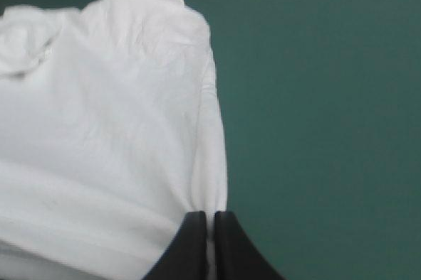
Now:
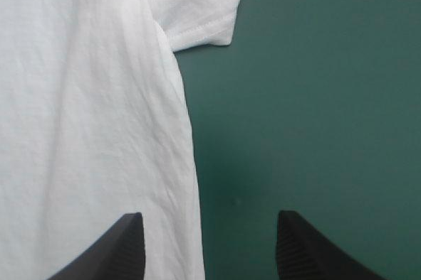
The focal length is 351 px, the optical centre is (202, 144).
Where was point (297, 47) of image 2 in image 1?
[278, 140]
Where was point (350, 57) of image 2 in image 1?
[311, 149]
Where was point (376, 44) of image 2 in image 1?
[327, 142]
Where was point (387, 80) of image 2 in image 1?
[334, 164]
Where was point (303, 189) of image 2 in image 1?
[278, 227]
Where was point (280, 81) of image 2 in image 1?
[266, 158]
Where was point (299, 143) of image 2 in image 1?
[277, 197]
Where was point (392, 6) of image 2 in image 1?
[337, 122]
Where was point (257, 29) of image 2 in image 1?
[254, 127]
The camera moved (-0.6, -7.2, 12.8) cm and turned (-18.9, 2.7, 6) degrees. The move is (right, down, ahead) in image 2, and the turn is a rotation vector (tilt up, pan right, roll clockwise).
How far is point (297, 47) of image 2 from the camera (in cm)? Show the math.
Match in image 1: (278, 140)
Lens distortion: small
Without the rotation = (278, 140) rotated by (18.9, -2.7, -6) degrees = (258, 12)
Shift in x = 258 - 297 = -39 px
Pixels from centre = 258 - 202 = 56 px
Depth = (focal length * move right - pixels from centre * move ahead) / shift = (351 * (-0.6) - 56 * 12.8) / (-39) = (-210.6 - 716.8) / (-39) = -927.4 / (-39) = 23.8 cm
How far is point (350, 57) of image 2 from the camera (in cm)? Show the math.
Match in image 1: (311, 149)
Lens distortion: small
Without the rotation = (311, 149) rotated by (18.9, -2.7, -6) degrees = (292, 19)
Shift in x = 292 - 350 = -58 px
Pixels from centre = 292 - 202 = 90 px
Depth = (focal length * move right - pixels from centre * move ahead) / shift = (351 * (-0.6) - 90 * 12.8) / (-58) = (-210.6 - 1152) / (-58) = -1362.6 / (-58) = 23.5 cm
